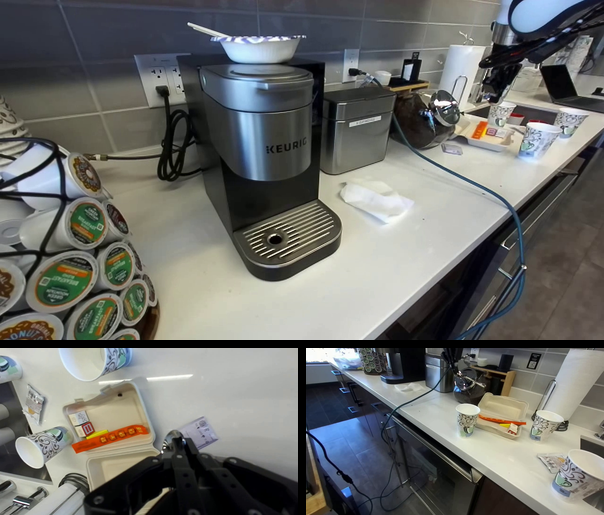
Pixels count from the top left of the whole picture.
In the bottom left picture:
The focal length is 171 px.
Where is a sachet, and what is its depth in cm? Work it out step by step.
Position in the image: (200, 432)
Opposite edges: (191, 421), (204, 447)
Size in the image = √((204 - 191)² + (447 - 421)²) = 29 px
Actual size ≈ 6.2 cm
Distance = focal length × actual size / size in the image = 171 × 6.2 / 29 = 36.6 cm
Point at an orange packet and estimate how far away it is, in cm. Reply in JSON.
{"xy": [112, 437], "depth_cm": 42.7}
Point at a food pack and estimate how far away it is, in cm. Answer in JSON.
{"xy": [121, 434], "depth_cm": 41.5}
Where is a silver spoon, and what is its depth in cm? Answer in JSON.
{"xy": [167, 442], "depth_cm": 17.6}
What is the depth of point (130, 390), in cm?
37.5
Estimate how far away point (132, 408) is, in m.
0.392
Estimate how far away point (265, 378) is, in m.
0.284
